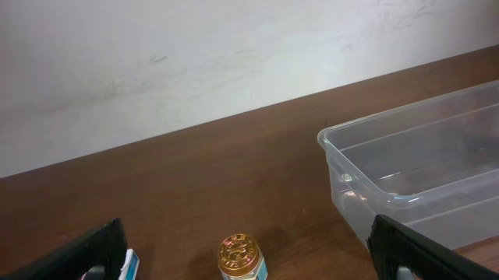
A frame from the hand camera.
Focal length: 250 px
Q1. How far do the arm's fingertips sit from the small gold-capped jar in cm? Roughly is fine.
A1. About 14 centimeters

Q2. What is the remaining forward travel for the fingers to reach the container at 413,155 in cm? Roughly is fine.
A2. About 22 centimeters

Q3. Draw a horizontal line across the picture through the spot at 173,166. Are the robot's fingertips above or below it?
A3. Below

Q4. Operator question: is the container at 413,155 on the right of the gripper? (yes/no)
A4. Yes

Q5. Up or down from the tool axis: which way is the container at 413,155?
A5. Down

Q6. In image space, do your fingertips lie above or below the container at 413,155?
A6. Below

